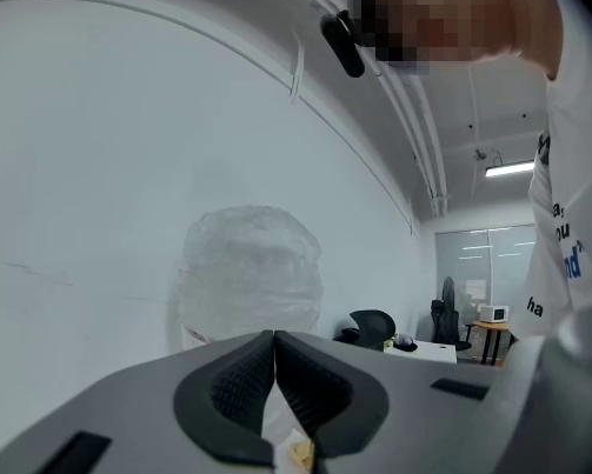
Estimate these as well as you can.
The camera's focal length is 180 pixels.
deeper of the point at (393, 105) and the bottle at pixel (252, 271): the point at (393, 105)
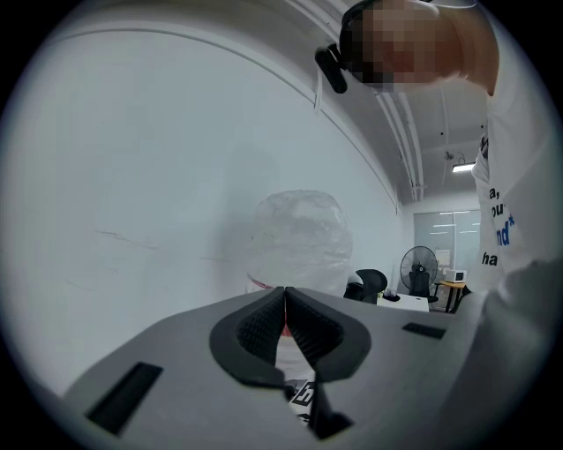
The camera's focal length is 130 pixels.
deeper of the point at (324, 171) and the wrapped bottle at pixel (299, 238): the point at (324, 171)
